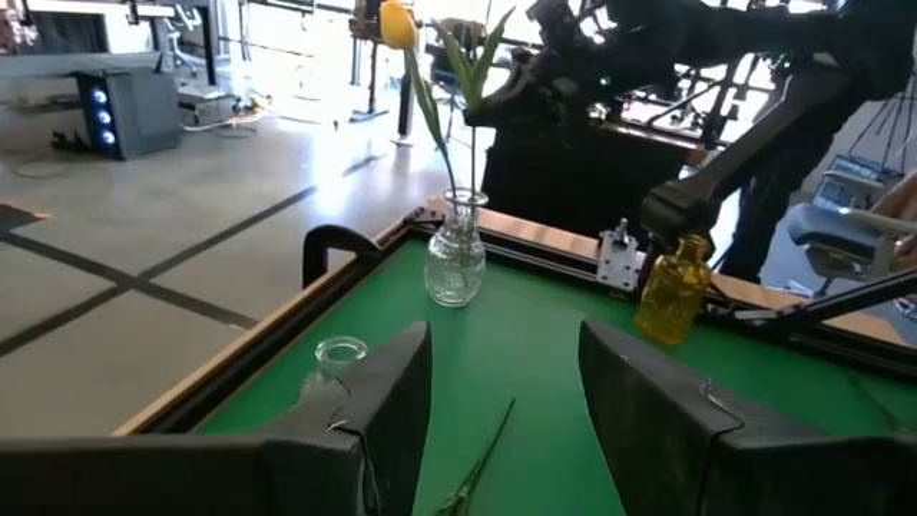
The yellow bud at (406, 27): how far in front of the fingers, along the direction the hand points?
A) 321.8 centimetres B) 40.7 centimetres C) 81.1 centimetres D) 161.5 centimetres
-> B
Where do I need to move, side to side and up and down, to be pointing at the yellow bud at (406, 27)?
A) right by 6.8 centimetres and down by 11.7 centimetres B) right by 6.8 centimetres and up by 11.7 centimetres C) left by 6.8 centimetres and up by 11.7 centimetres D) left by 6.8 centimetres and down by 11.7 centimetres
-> C
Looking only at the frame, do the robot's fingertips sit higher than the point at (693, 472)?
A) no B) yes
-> B
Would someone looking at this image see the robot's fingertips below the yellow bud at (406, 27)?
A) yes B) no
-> A
